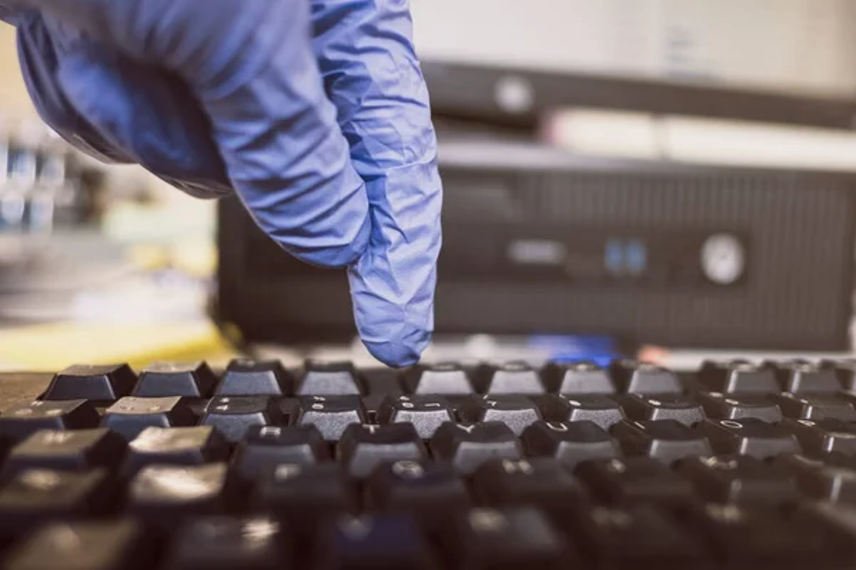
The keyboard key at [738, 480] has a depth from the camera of 6.0 inches.
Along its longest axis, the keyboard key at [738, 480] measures 0.7 inches.
